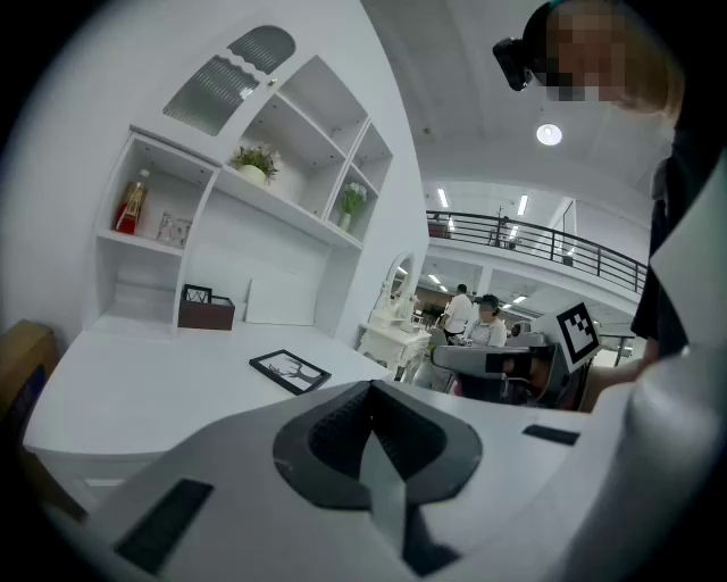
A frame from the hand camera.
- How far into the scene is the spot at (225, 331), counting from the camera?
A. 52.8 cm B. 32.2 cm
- A
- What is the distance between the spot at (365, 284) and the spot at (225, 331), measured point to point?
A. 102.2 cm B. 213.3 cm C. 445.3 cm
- A
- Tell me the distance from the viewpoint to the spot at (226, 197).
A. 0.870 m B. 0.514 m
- B
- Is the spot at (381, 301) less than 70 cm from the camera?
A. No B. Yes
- A
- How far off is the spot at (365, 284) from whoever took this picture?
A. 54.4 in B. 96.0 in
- A
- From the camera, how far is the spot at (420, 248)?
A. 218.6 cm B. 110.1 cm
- A
